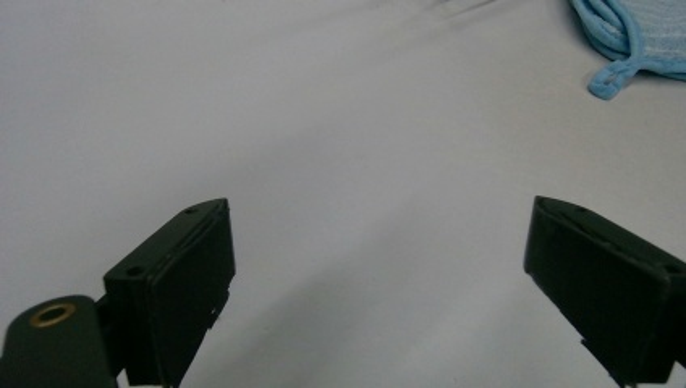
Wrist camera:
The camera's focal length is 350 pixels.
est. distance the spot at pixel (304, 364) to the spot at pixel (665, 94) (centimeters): 30.3
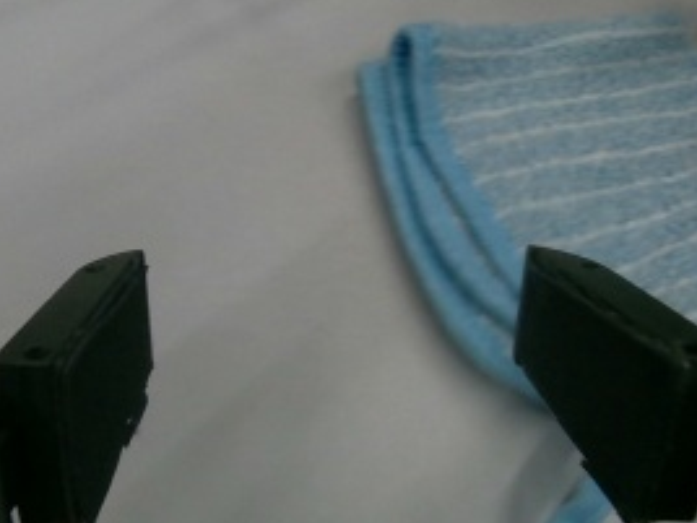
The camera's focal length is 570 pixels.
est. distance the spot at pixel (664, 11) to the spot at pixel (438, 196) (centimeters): 17.9
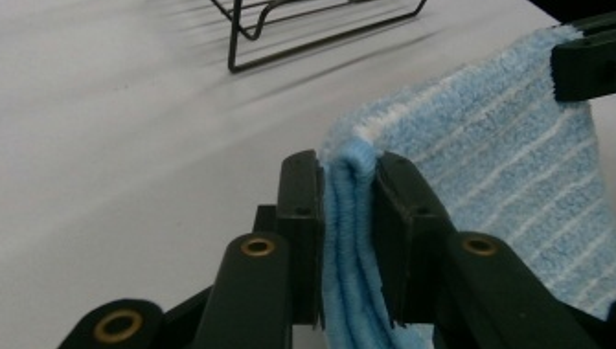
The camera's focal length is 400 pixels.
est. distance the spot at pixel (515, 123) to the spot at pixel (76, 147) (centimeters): 19.6
